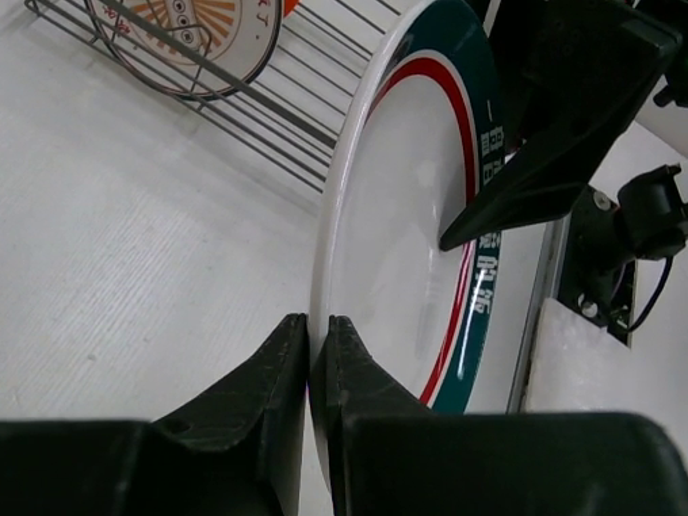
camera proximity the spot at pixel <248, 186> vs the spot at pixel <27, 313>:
The spot at pixel <27, 313>
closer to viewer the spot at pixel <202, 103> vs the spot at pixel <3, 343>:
The spot at pixel <3, 343>
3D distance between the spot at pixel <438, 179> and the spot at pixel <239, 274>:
26 cm
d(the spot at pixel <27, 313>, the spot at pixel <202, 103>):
23 cm
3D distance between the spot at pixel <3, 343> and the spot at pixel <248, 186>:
24 cm
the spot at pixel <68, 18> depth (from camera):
48 cm
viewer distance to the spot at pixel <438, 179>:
25 cm
